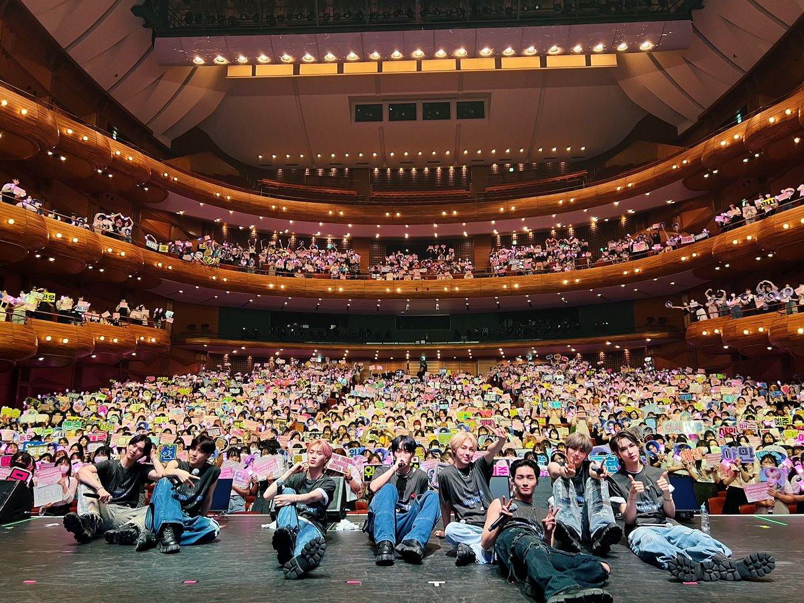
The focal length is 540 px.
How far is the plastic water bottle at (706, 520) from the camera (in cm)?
526.6
